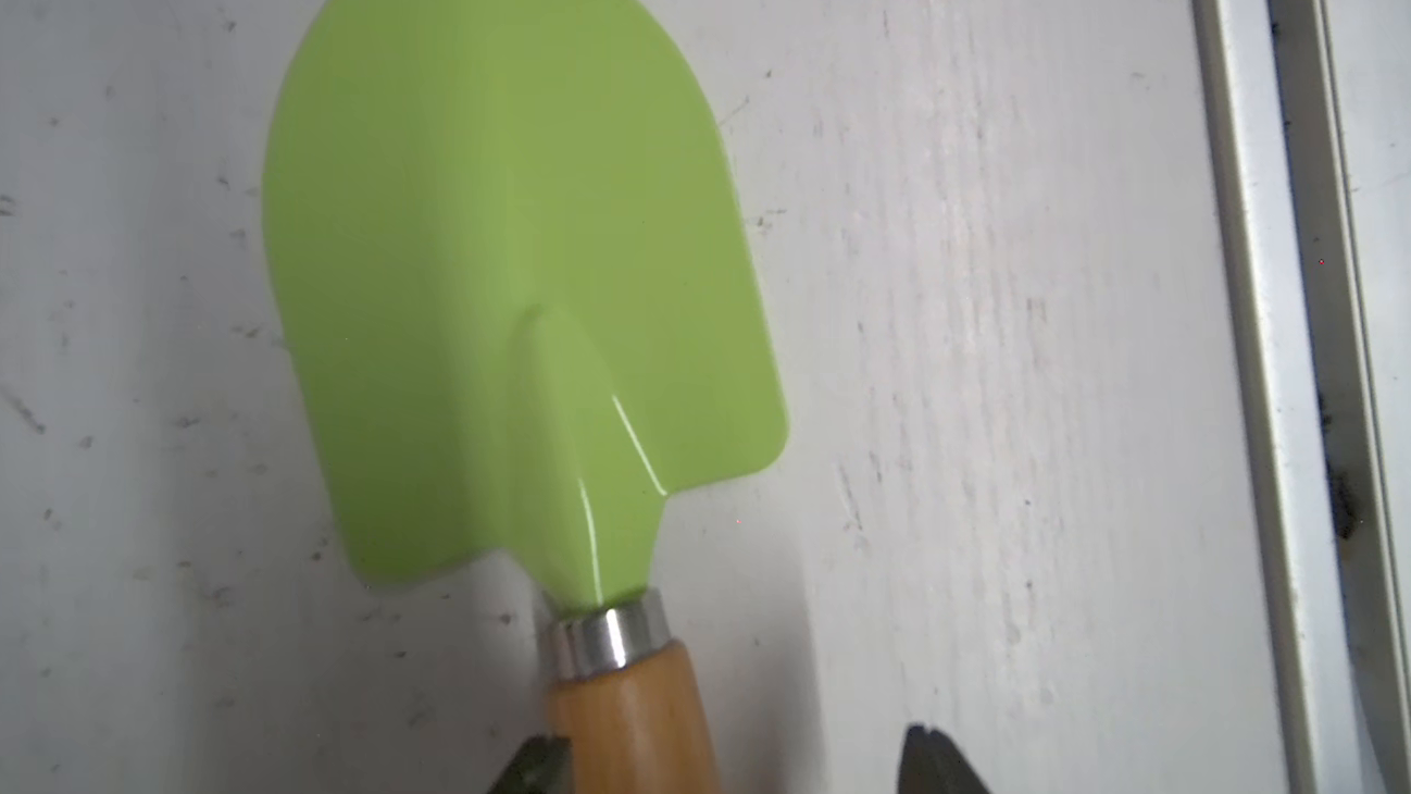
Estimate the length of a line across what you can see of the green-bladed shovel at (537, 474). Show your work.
Actual size: about 7.6 cm
Opposite edges: (338, 522), (783, 416)
Size in the image = sqrt((783 - 338)^2 + (522 - 416)^2) = 457 px
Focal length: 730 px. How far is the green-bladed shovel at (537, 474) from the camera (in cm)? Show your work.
Distance from the camera = focal length * actual size / size in the image = 730 * 7.6 / 457 = 12.1 cm
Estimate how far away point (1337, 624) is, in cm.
12.7
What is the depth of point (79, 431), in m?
0.12
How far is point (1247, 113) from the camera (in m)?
0.13
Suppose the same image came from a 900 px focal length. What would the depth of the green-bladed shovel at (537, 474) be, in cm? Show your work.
Distance from the camera = focal length * actual size / size in the image = 900 * 7.6 / 457 = 15.0 cm
